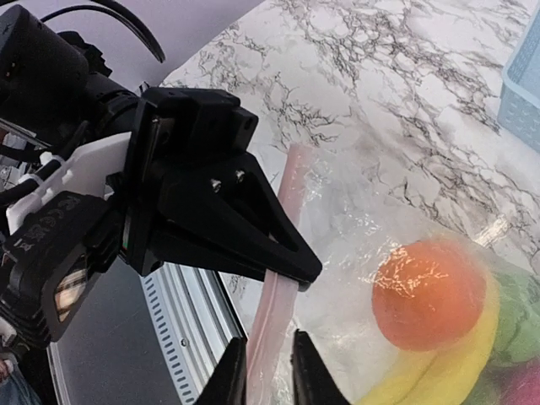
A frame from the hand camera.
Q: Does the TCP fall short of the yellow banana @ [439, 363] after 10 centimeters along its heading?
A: no
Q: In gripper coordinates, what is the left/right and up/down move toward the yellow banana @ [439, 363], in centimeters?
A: right by 15.8 centimeters, then down by 13.2 centimeters
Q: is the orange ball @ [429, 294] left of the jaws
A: no
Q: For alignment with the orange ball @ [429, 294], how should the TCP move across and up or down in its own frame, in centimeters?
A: right by 14.7 centimeters, then down by 8.4 centimeters
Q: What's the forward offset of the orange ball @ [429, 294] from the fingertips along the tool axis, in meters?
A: 0.100 meters
